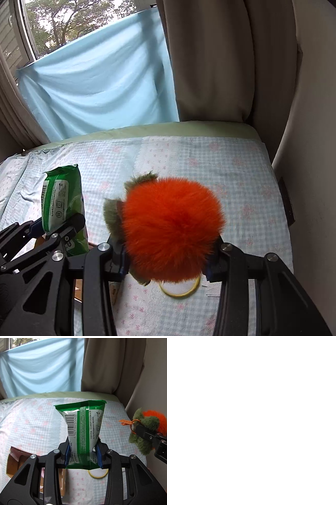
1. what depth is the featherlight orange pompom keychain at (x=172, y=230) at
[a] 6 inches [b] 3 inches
b
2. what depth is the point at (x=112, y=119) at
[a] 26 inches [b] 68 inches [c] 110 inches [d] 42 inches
d
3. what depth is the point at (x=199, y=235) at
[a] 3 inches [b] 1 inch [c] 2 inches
a
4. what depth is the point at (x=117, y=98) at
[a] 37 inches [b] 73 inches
a
